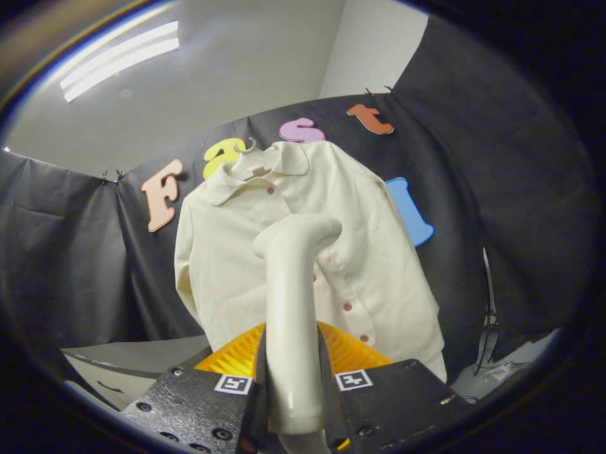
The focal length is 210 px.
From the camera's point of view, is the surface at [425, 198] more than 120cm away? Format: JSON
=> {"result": false}
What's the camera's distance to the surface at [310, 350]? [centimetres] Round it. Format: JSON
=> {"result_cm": 9}
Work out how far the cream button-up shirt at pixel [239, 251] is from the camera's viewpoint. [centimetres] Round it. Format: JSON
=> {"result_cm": 35}
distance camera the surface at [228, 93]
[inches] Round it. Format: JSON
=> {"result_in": 64}
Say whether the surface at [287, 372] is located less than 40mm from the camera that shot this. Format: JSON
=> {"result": false}
